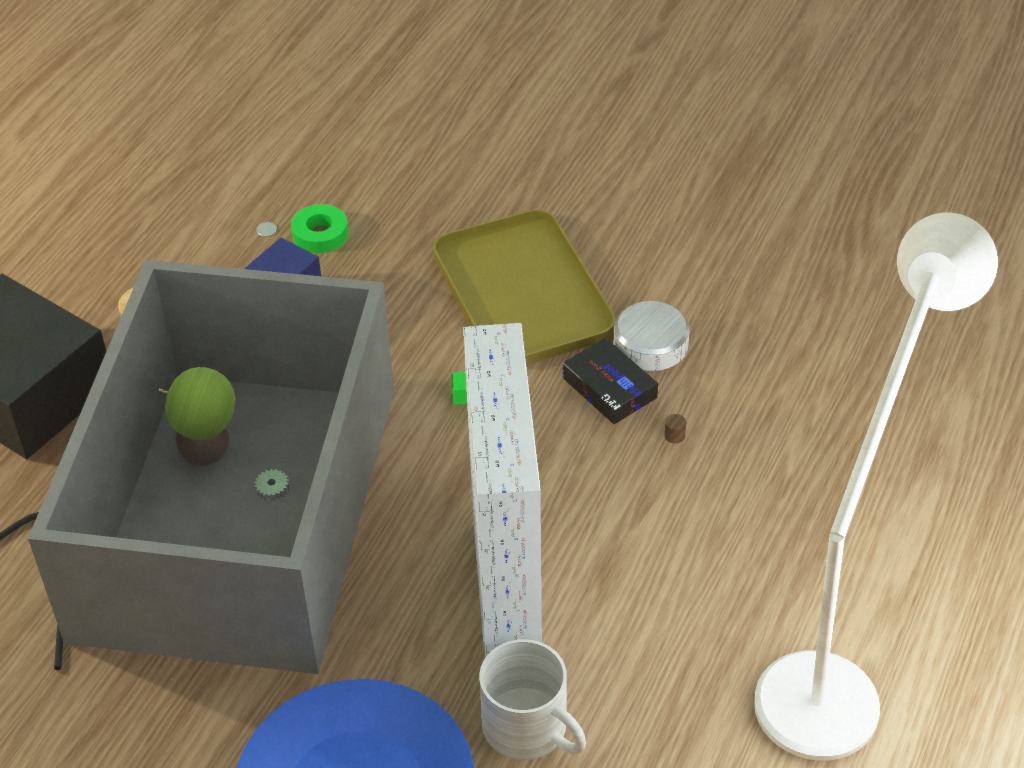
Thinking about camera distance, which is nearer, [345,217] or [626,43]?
[345,217]

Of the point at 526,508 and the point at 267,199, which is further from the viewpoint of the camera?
the point at 267,199

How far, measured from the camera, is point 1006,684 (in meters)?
1.76

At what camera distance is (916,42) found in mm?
2452

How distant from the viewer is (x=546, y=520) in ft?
6.25

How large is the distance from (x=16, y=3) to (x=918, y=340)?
52.95 inches

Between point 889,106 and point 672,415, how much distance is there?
25.13 inches

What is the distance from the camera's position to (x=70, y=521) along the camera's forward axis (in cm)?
175.7

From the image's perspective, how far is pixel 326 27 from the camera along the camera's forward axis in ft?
8.20

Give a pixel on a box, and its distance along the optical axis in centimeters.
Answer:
[503, 484], 155.4 centimeters

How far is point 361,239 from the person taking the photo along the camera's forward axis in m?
2.21

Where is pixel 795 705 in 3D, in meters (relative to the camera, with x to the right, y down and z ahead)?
(0.270, 0.306, 1.726)

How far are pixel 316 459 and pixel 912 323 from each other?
72.1cm

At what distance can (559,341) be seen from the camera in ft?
6.82

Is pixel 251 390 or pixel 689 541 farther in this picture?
pixel 251 390

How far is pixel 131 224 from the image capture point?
2231 millimetres

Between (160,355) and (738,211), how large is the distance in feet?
2.39

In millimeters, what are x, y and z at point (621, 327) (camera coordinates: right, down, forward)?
(124, -64, 2047)
